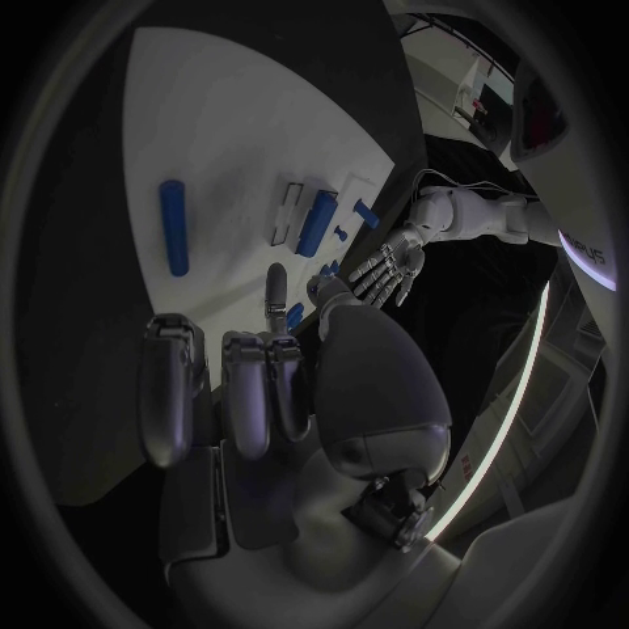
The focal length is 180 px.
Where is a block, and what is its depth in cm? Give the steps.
Pixel: (315, 223)
Edges: (305, 218), (327, 228)
Span in the image = √((327 - 305)² + (228 - 218)²) = 24 px
Physical span ≈ 2.5 cm
Distance = focal length × physical span / span in the image = 180 × 2.5 / 24 = 18.8 cm
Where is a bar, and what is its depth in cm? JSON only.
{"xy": [173, 227], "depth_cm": 7.9}
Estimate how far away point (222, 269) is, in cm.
15.1
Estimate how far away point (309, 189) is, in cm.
16.9
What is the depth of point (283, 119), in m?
0.097
